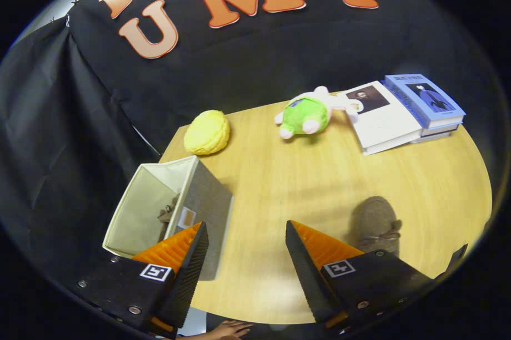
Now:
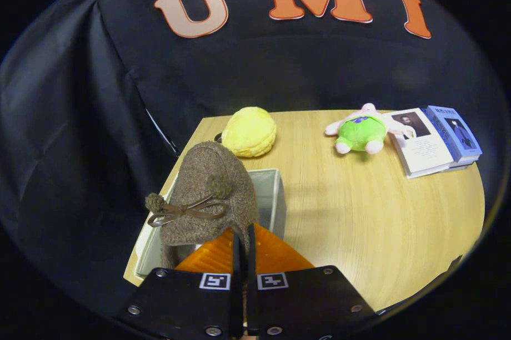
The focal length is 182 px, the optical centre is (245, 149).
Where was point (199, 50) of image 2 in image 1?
[163, 67]
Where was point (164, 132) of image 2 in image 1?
[152, 145]
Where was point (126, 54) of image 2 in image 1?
[108, 80]
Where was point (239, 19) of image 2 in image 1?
[186, 35]
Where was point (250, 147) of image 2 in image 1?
[204, 145]
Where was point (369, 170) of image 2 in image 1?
[318, 152]
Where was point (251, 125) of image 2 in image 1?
[202, 125]
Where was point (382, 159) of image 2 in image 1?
[334, 139]
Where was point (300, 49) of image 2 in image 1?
[245, 50]
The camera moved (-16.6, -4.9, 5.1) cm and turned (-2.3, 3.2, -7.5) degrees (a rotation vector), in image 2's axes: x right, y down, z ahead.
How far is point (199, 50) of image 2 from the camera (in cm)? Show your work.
Same point in image 1: (163, 67)
Lens distortion: too large to triangulate
Estimated depth ≈ 58.7 cm
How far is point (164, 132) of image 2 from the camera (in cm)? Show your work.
Same point in image 1: (152, 145)
Lens distortion: too large to triangulate
Estimated depth ≈ 94.5 cm
